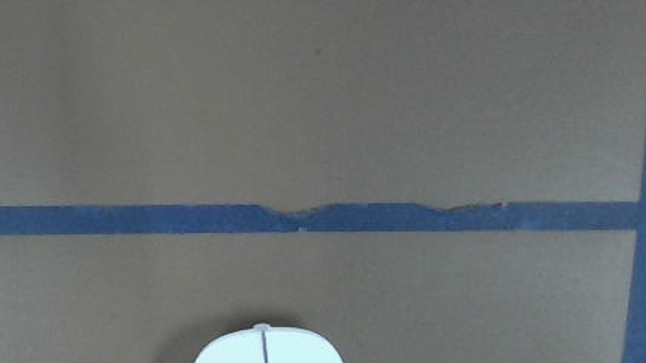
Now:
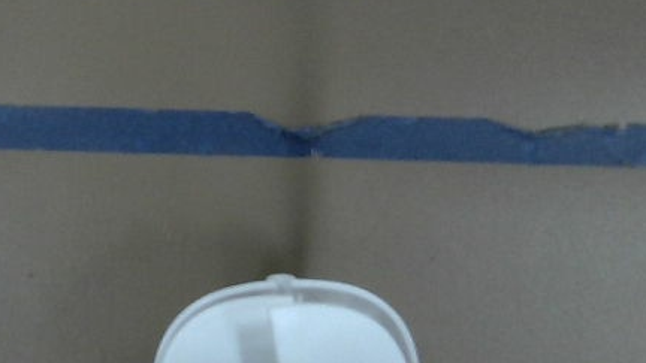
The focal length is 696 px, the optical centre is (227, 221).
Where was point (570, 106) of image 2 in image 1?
[469, 194]
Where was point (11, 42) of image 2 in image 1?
[99, 165]
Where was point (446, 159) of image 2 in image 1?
[388, 230]
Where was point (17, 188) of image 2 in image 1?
[103, 259]
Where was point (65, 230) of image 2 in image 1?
[135, 286]
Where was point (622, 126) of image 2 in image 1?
[504, 204]
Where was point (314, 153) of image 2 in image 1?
[301, 229]
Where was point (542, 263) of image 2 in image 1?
[456, 297]
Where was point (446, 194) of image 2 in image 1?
[389, 254]
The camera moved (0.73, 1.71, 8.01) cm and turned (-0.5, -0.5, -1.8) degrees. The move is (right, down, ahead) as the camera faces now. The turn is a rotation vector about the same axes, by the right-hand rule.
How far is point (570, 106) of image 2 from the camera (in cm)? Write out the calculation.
Match in image 1: (469, 194)
Lens distortion: small
Without the rotation = (469, 194) rotated by (0.5, 0.5, 1.8) degrees = (477, 196)
Disparity in x = 477 − 570 = -93 px
Pixels from centre = 477 − 227 = 250 px
Depth = (focal length × move right − pixels from centre × move ahead) ÷ disparity = (696 × 0.73 − 250 × 8.01) ÷ (-93) = (508.08 − 2002.5) ÷ (-93) = -1494.42 ÷ (-93) = 16.1 cm
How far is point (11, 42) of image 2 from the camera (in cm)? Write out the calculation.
Match in image 1: (99, 165)
Lens distortion: small
Without the rotation = (99, 165) rotated by (0.5, 0.5, 1.8) degrees = (107, 155)
Disparity in y = 155 − 42 = 113 px
Pixels from centre = 155 − 221 = -66 px
Depth = (focal length × move down − pixels from centre × move ahead) ÷ disparity = (696 × 1.71 − (-66) × 8.01) ÷ 113 = (1190.16 − (-528.66)) ÷ 113 = 1718.82 ÷ 113 = 15.2 cm
